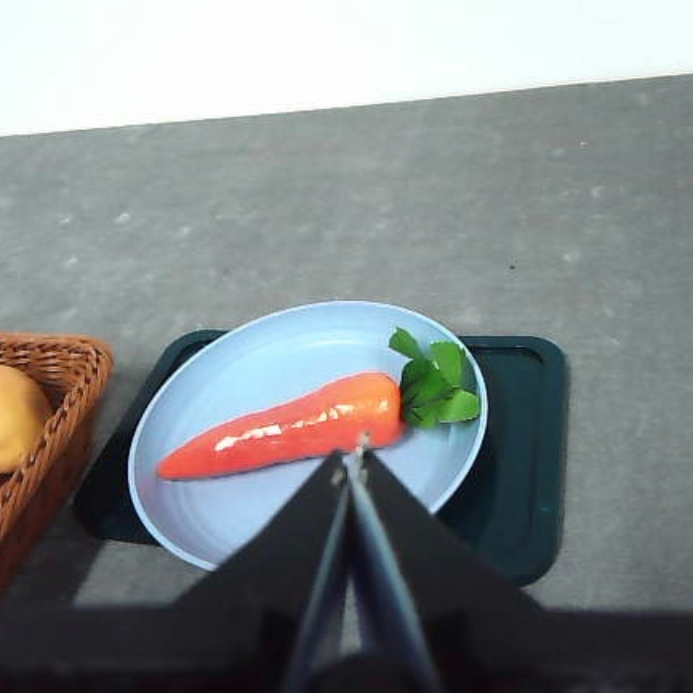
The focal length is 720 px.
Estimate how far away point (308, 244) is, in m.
0.583
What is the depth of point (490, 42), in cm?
69.4
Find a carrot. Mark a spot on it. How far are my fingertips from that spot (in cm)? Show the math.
Where the fingertips would meet: pixel (356, 502), depth: about 12.3 cm
Carrot: pixel (282, 429), depth: about 38.4 cm
Forward = object depth - fingertip depth = 38.4 - 12.3 = 26.1 cm
Right of the fingertips: about -3.7 cm
Down from the fingertips: about 2.4 cm
Straight-line distance = sqrt(forward^2 + right^2 + down^2) = sqrt(26.1^2 + (-3.7)^2 + 2.4^2) = 26.5 cm
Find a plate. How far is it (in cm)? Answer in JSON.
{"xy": [228, 370], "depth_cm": 45.4}
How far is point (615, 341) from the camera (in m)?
0.434
